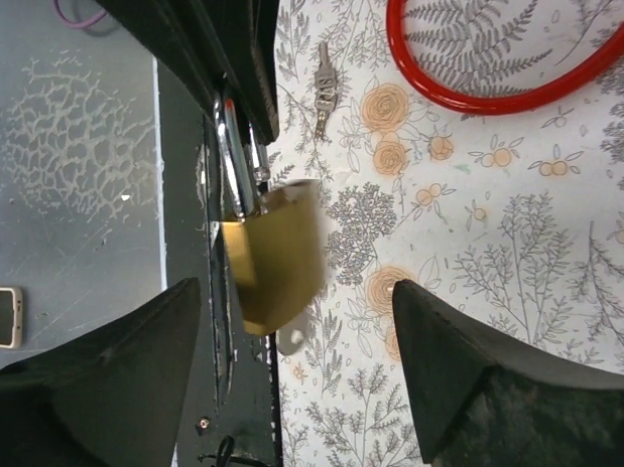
What's nearer the camera in this picture, the loose key near (x=324, y=89) or pixel (x=135, y=118)?

The loose key near (x=324, y=89)

How far is pixel (x=275, y=14) from where the picture was taken?

145 millimetres

For this image, is pixel (x=25, y=134) less than 1000 millimetres away from the camera? (Y/N)

Y

How much more distant from the viewpoint is pixel (x=315, y=149) than pixel (x=573, y=282)?

89 millimetres

the depth at pixel (x=218, y=425)?

412 millimetres

Tell me the distance from the camera to pixel (x=445, y=274).

328 millimetres

